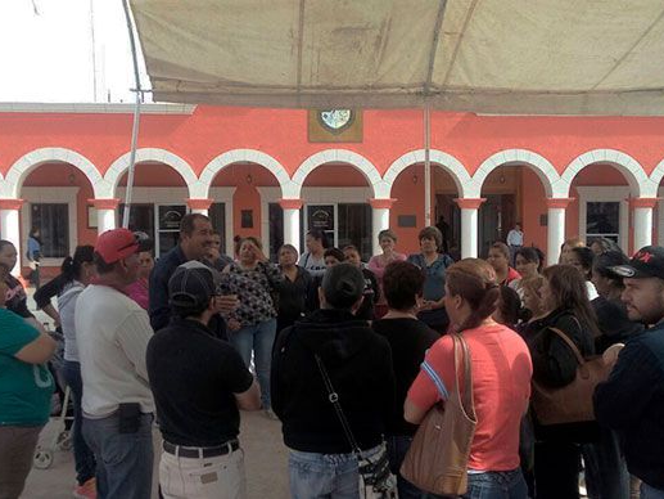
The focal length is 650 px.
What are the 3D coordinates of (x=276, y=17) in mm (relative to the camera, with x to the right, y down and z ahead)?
(-376, -1579, 4407)

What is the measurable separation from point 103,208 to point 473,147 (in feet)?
30.2

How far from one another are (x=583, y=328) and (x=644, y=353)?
2.78 feet

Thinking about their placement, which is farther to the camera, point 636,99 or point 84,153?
point 84,153

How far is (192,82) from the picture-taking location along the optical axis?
5.12 m

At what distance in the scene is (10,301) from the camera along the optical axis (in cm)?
460

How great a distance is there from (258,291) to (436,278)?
5.19 feet

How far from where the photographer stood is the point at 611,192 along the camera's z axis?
1835cm

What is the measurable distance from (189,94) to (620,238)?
16245 mm

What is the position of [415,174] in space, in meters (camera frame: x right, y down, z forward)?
(2.34, -2.10, 18.15)

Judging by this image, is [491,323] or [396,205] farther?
[396,205]

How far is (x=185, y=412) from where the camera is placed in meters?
2.54

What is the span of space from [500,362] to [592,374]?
0.70m

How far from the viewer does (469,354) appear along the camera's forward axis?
237cm

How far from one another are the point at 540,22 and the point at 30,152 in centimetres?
1358

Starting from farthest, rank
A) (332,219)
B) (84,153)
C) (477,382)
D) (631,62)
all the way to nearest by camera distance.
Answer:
(332,219), (84,153), (631,62), (477,382)

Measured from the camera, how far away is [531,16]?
4575mm

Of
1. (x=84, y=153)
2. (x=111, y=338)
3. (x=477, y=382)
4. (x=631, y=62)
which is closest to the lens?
(x=477, y=382)

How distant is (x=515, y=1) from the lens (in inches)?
175

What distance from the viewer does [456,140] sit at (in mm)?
16153

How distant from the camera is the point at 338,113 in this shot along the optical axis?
16002 mm

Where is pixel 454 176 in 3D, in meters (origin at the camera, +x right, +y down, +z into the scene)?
(3.08, -1.83, 16.36)

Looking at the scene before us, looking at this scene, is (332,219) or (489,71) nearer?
(489,71)
